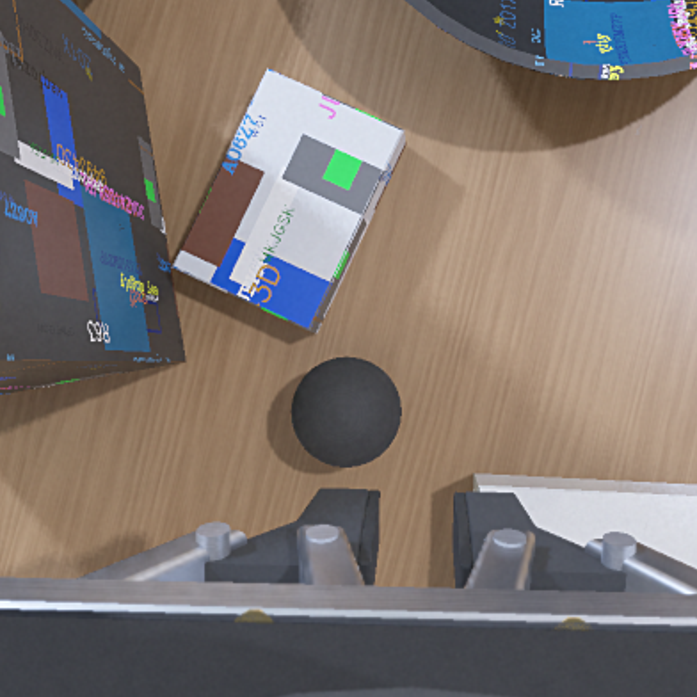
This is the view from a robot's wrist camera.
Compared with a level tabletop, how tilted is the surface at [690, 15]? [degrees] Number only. 44
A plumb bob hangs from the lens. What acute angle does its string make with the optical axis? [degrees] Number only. 6
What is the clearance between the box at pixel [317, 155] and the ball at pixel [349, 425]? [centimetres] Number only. 1.2
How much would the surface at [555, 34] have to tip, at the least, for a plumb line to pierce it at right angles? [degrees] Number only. 44
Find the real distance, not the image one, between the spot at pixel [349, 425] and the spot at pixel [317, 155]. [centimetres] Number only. 10.0
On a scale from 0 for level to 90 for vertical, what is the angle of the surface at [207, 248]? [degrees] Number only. 0
